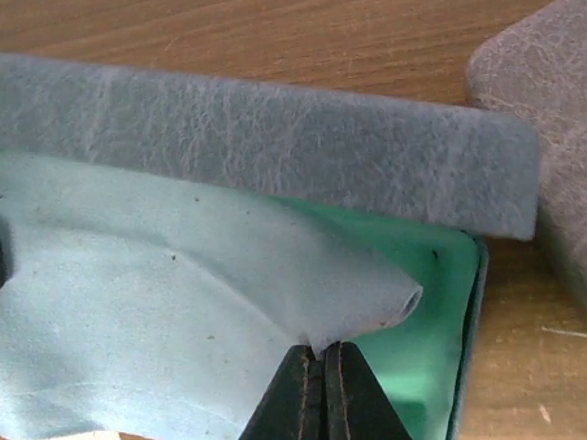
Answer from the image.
how far past pixel (577, 239) is pixel (499, 349), depth-wise
A. 6.2cm
B. 3.4cm
C. 20.4cm
D. 11.3cm
B
Measure how much further back pixel (578, 38) is relative to pixel (138, 122).
2.4cm
Is pixel (430, 387) farther from the camera than pixel (183, 51), or is it the other way around?
A. pixel (183, 51)
B. pixel (430, 387)
A
What's the depth to pixel (474, 348)?
A. 4.9cm
B. 8.3cm
C. 23.9cm
D. 14.1cm
D
